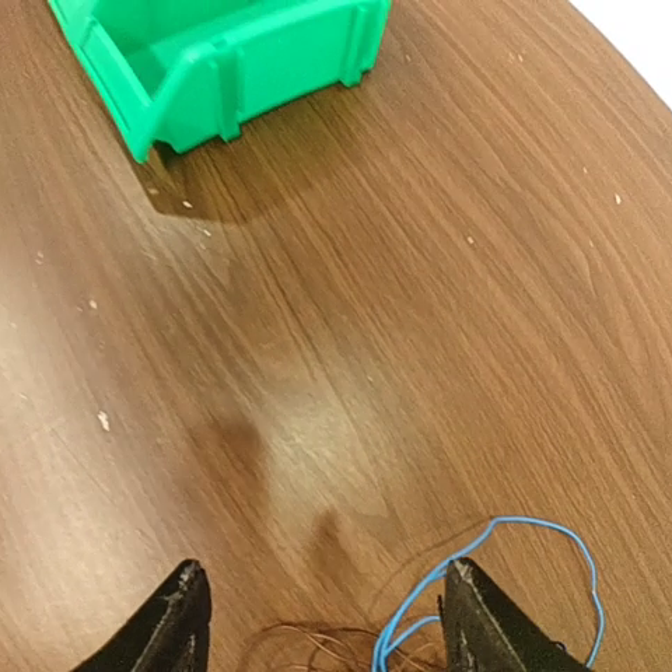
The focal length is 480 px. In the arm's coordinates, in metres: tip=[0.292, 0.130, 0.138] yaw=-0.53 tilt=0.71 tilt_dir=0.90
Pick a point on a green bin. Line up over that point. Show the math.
Green bin: at (182, 70)
Spot straight below the gripper: (295, 523)
Gap right in the image ~ -0.055 m
Gap up in the image ~ 0.197 m
Image right, in the arm's axes = (cos(yaw), sin(yaw)) = (cos(-0.53), sin(-0.53)) = (0.863, -0.506)
Image up, in the arm's axes = (-sin(yaw), cos(yaw)) = (0.506, 0.863)
Move = gap right * image right + gap up * image up = -0.055 * (0.863, -0.506) + 0.197 * (0.506, 0.863) = (0.052, 0.198) m
New position = tip + move = (0.292, 0.130) + (0.052, 0.198) = (0.344, 0.328) m
Distance to move = sqrt(0.052**2 + 0.198**2) = 0.205 m
Lined up already (within 0.02 m)? 0.205 >= 0.02, so no
